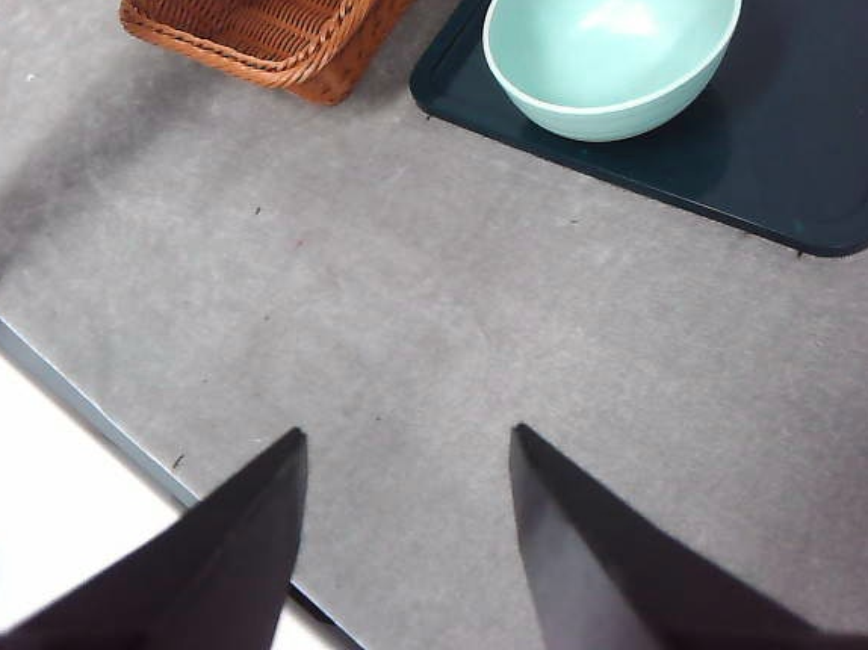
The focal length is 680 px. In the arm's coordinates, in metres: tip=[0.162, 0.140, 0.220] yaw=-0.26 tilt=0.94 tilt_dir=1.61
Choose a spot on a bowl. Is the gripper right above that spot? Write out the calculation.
Bowl: at (610, 29)
Spot straight below the gripper: (582, 576)
Error right in the image ≈ 0.054 m
Error up in the image ≈ 0.280 m
Image right, in the arm's axes = (cos(yaw), sin(yaw)) = (cos(-0.26), sin(-0.26)) = (0.966, -0.257)
Image up, in the arm's axes = (-sin(yaw), cos(yaw)) = (0.257, 0.966)
Move = error right * image right + error up * image up = 0.054 * (0.966, -0.257) + 0.280 * (0.257, 0.966) = (0.124, 0.257) m
New position = tip + move = (0.162, 0.140) + (0.124, 0.257) = (0.286, 0.397) m
Distance to move = sqrt(0.124^2 + 0.257^2) = 0.285 m
Lined up (within 0.02 m)? 0.285 >= 0.02, so no
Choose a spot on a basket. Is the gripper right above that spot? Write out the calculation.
Basket: at (277, 23)
Spot straight below the gripper: (582, 576)
Error right in the image ≈ -0.165 m
Error up in the image ≈ 0.371 m
Image right, in the arm's axes = (cos(yaw), sin(yaw)) = (cos(-0.26), sin(-0.26)) = (0.966, -0.257)
Image up, in the arm's axes = (-sin(yaw), cos(yaw)) = (0.257, 0.966)
Move = error right * image right + error up * image up = -0.165 * (0.966, -0.257) + 0.371 * (0.257, 0.966) = (-0.064, 0.401) m
New position = tip + move = (0.162, 0.140) + (-0.064, 0.401) = (0.098, 0.541) m
Distance to move = sqrt((-0.064)^2 + 0.401^2) = 0.406 m
Lined up (within 0.02 m)? 0.406 >= 0.02, so no
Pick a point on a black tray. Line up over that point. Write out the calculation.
Black tray: at (771, 154)
Spot straight below the gripper: (582, 576)
Error right in the image ≈ 0.114 m
Error up in the image ≈ 0.185 m
Image right, in the arm's axes = (cos(yaw), sin(yaw)) = (cos(-0.26), sin(-0.26)) = (0.966, -0.257)
Image up, in the arm's axes = (-sin(yaw), cos(yaw)) = (0.257, 0.966)
Move = error right * image right + error up * image up = 0.114 * (0.966, -0.257) + 0.185 * (0.257, 0.966) = (0.158, 0.149) m
New position = tip + move = (0.162, 0.140) + (0.158, 0.149) = (0.320, 0.289) m
Distance to move = sqrt(0.158^2 + 0.149^2) = 0.217 m
Already lined up (within 0.02 m)? 0.217 >= 0.02, so no
